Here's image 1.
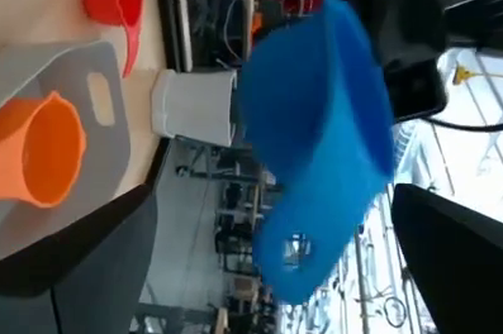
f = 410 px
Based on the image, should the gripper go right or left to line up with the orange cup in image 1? left
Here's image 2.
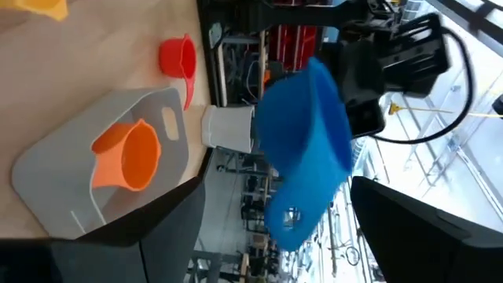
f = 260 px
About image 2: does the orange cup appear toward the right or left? left
